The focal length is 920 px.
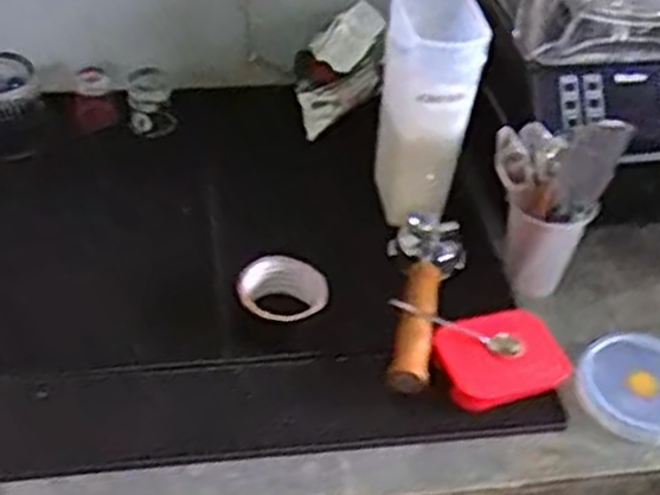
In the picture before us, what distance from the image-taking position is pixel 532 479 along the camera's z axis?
79.8 cm

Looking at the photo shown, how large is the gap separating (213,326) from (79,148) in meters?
0.318

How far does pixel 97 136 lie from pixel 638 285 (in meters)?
0.632

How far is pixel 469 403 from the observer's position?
84.0 cm

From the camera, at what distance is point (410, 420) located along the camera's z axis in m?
0.827

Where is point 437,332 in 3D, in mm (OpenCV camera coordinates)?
(101, 79, 854)

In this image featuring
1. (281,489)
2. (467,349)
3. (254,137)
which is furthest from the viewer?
(254,137)

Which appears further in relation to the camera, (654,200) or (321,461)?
(654,200)

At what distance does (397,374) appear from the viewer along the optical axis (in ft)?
2.693

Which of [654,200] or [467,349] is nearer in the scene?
[467,349]

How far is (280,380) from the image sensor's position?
0.851m

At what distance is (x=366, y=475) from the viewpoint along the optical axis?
790mm

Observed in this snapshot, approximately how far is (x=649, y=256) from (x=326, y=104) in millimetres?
414

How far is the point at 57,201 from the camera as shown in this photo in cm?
101.8

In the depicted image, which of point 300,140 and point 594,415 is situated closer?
point 594,415

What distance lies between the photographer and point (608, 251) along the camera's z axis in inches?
40.80

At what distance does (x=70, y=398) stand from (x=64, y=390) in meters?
0.010

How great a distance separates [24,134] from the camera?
3.447 feet

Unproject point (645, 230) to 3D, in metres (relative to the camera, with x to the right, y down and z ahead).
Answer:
(0.352, -0.019, 1.017)

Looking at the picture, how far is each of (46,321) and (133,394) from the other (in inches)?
4.93

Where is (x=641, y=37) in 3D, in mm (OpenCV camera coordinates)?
(313, -211, 914)

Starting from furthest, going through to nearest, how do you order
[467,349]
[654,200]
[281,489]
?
[654,200] → [467,349] → [281,489]

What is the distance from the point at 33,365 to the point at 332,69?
486 millimetres
